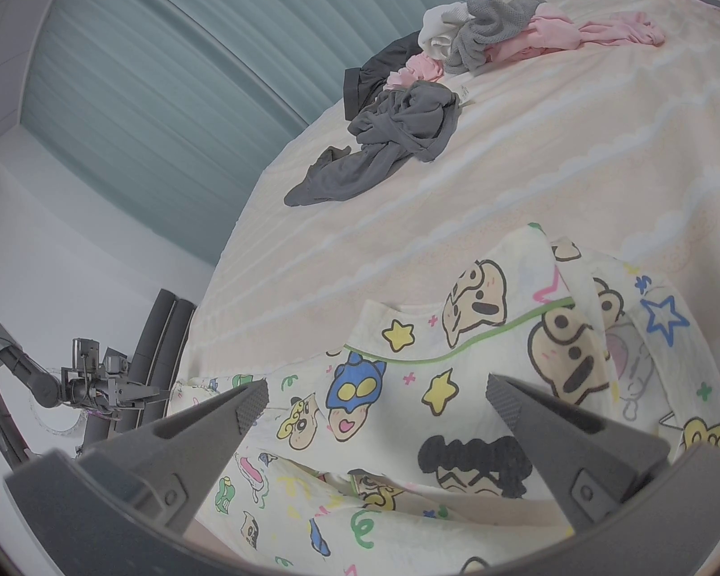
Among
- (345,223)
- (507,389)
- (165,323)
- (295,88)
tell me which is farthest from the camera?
(165,323)

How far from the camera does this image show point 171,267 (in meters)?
1.765

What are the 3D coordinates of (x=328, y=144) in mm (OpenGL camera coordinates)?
(-84, 365, -527)

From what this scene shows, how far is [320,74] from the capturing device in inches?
38.44

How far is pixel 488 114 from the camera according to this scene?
0.642 ft

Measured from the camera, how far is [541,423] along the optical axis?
52 mm

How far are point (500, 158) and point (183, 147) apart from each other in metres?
1.908

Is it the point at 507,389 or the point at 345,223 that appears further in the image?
the point at 345,223

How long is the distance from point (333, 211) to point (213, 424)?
0.307 metres

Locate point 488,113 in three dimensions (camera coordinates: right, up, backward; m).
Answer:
(0.145, 0.194, -0.196)

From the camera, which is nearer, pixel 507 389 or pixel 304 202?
pixel 507 389

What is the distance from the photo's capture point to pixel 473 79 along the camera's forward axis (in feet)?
0.838

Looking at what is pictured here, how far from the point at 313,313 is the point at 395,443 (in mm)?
165

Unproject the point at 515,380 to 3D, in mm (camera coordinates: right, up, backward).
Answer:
(63, -39, -81)

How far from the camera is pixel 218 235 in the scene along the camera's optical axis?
186.8 cm

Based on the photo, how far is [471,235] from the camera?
158mm

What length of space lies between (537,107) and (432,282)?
0.696ft

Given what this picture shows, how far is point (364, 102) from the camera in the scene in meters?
0.444

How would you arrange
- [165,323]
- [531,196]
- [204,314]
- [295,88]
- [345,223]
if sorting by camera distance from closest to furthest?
[531,196] → [345,223] → [204,314] → [295,88] → [165,323]

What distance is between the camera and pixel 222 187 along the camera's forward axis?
1.517m

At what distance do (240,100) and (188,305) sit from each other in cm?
167.4

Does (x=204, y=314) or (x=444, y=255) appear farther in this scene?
(x=204, y=314)

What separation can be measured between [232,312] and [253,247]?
0.590 ft
